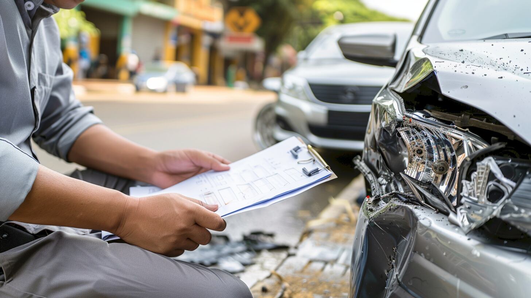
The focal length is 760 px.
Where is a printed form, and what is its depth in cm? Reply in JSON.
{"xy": [252, 180], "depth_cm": 95.4}
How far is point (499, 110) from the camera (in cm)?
76.5
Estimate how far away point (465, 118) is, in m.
0.835
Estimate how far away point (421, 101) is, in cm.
91.1
